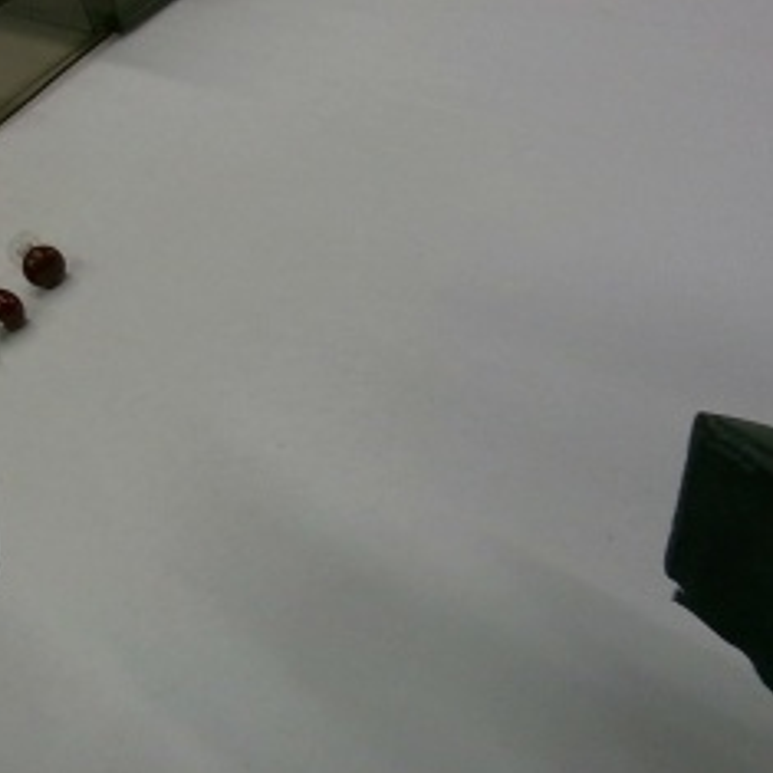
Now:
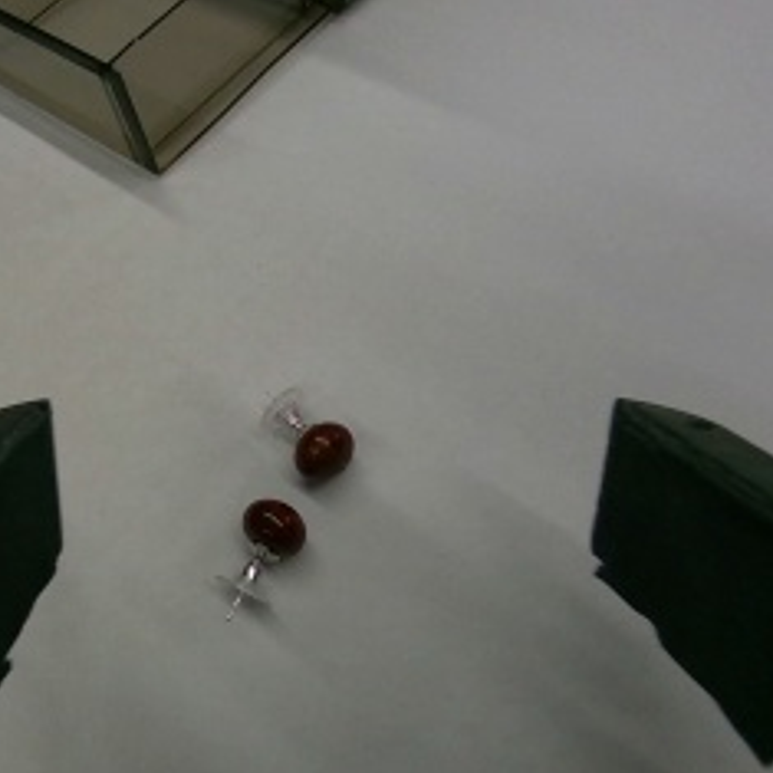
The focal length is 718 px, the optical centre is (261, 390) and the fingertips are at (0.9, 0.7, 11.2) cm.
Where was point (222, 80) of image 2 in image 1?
[31, 79]
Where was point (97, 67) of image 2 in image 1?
out of view
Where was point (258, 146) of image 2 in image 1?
[56, 118]
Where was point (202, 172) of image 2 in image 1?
[13, 136]
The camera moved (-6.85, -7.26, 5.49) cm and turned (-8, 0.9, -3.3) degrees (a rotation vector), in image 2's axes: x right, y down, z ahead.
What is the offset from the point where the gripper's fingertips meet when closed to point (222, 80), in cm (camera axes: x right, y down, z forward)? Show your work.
Same point in image 1: (31, 79)
Lens distortion: small
With the camera's turn undone = (31, 79) rotated by (8, -0.9, 3.3) degrees = (23, -65)
Shift in x = 23 - 222 = -199 px
Pixels from centre = 23 - 261 = -238 px
Depth = (focal length × move right - pixels from centre × move ahead) / shift = (718 × (-6.85) - (-238) × 5.49) / (-199) = (-4918.3 - (-1306.62)) / (-199) = -3611.68 / (-199) = 18.1 cm
Right of the camera = (x - centre x) × depth / focal length = (222 - 261) × 18.1 / 718 = -1.0 cm
Down from the camera = (y - centre y) × depth / focal length = (80 - 390) × 18.1 / 718 = -7.8 cm
From the fingertips = (right, down, depth) - fingertips = (-1.0, -7.8, 18.1) - (0.9, 0.7, 11.2) = (-1.9, -8.5, 6.9) cm
Between the fingers? no
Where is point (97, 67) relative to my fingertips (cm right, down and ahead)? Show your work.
Same point in image 1: out of view, so can't triangulate
Estimated depth ≈ 15.2 cm
Right of the camera = (x - centre x) × depth / focal length = (97 - 261) × 15.2 / 718 = -3.5 cm
Down from the camera = (y - centre y) × depth / focal length = (67 - 390) × 15.2 / 718 = -6.8 cm
From the fingertips = (right, down, depth) - fingertips = (-3.5, -6.8, 15.2) - (0.9, 0.7, 11.2) = (-4.4, -7.5, 4.0) cm
Between the fingers? no
